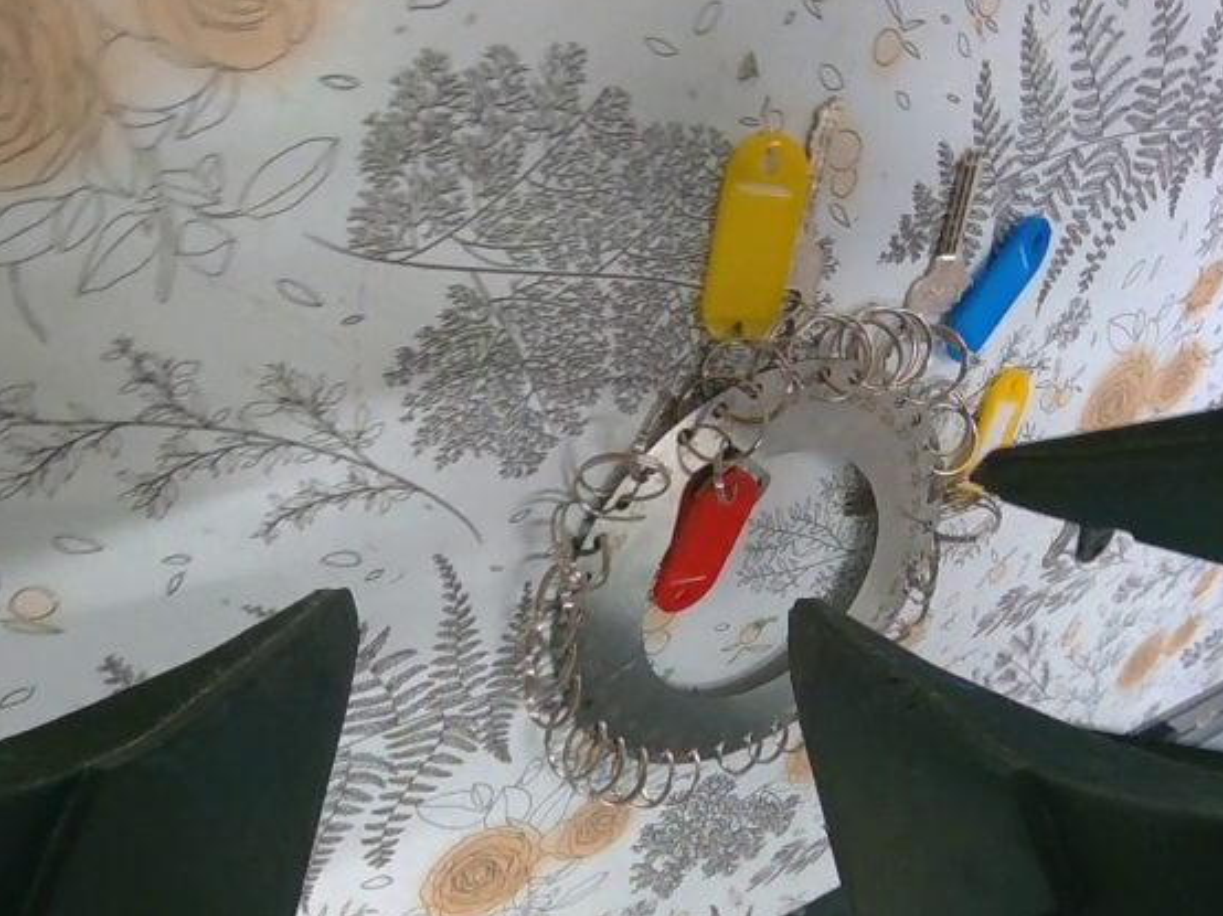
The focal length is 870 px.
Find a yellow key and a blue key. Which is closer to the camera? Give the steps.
Yellow key: pixel (753, 201), depth ≈ 19.8 cm
Blue key: pixel (994, 281), depth ≈ 25.4 cm
Comparison: 19.8 < 25.4
Closer: yellow key
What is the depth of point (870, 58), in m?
0.201
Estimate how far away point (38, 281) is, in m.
0.138
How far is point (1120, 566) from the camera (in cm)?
40.6
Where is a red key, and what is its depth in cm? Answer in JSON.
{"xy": [707, 537], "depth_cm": 23.6}
